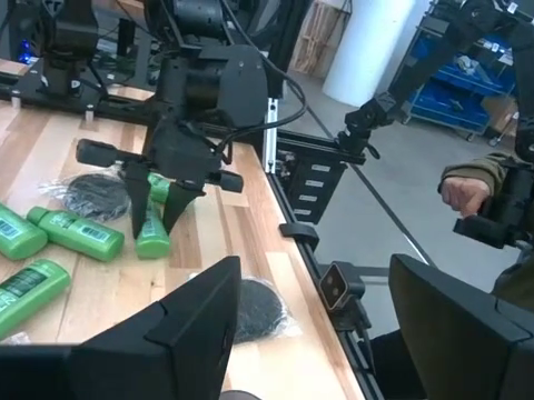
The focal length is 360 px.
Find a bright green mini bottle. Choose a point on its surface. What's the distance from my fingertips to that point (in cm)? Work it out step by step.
Where the fingertips would meet: pixel (320, 266), depth ≈ 11.0 cm
Bright green mini bottle: pixel (76, 232), depth ≈ 37.8 cm
Ahead = object depth - fingertip depth = 37.8 - 11.0 = 26.8 cm
Right of the fingertips ≈ -23.2 cm
Down from the fingertips ≈ 1.2 cm
Distance = √(ahead² + right² + down²) = √(26.8² + (-23.2)² + 1.2²) = 35.5 cm
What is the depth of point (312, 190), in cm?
87.2
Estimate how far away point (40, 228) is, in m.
0.371
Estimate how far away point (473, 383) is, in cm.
6.8
